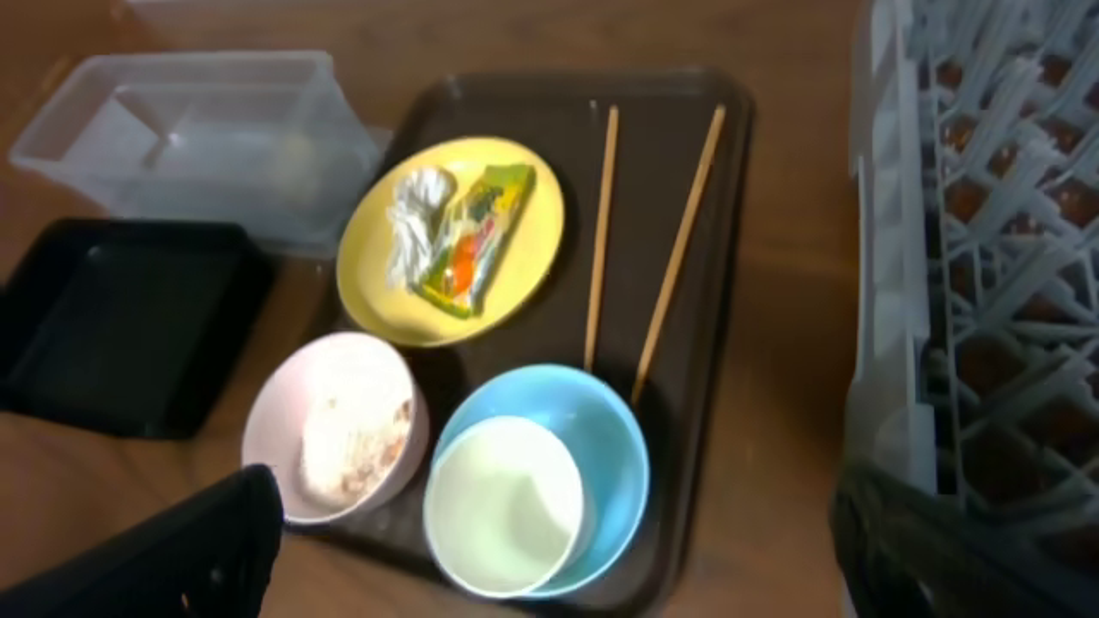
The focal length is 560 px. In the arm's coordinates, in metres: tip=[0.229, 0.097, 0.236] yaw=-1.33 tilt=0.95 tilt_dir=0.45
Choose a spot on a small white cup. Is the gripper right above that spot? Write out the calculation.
Small white cup: pixel (505, 486)
Spot straight below the gripper: (674, 573)
Gap right in the image ≈ -0.072 m
Gap up in the image ≈ 0.037 m
Image right, in the arm's axes = (cos(yaw), sin(yaw)) = (cos(-1.33), sin(-1.33)) = (0.238, -0.971)
Image up, in the arm's axes = (-sin(yaw), cos(yaw)) = (0.971, 0.238)
Move = gap right × image right + gap up × image up = -0.072 × (0.238, -0.971) + 0.037 × (0.971, 0.238) = (0.019, 0.079) m
Target = tip + move = (0.229, 0.097) + (0.019, 0.079) = (0.248, 0.176) m
Length of the move = √(0.019² + 0.079²) = 0.081 m
Lined up (within 0.02 m)? 0.081 ≥ 0.02, so no
